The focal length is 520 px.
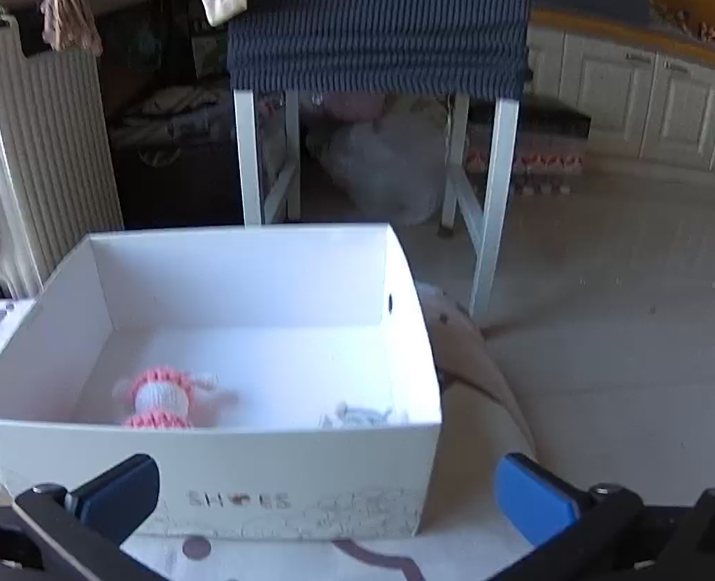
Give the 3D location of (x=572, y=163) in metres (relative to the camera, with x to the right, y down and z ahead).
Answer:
(0.592, -0.354, 1.322)

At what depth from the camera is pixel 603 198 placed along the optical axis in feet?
4.592

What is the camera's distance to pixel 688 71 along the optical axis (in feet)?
4.532

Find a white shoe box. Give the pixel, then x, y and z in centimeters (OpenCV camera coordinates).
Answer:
(209, 465), at (-8.6, 10.2, 28.3)

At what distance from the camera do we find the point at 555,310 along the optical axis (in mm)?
897

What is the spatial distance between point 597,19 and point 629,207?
58.3 cm

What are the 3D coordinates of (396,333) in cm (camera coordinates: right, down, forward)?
(3.5, 3.8, 46.5)

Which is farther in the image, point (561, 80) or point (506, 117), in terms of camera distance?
point (561, 80)

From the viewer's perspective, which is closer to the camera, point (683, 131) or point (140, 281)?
point (140, 281)

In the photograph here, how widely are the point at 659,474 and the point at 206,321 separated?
0.603 meters

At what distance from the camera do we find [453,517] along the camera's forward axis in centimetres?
35.7

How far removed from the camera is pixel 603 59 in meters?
1.371

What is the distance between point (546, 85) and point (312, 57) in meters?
1.101

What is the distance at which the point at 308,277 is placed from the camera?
522 millimetres

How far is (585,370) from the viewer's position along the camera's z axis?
2.490 feet

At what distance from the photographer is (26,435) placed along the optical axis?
0.264 m

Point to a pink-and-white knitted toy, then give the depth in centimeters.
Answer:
(167, 396), 39.1 centimeters

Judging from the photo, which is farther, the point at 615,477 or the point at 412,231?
the point at 412,231

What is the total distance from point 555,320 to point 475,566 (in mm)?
626
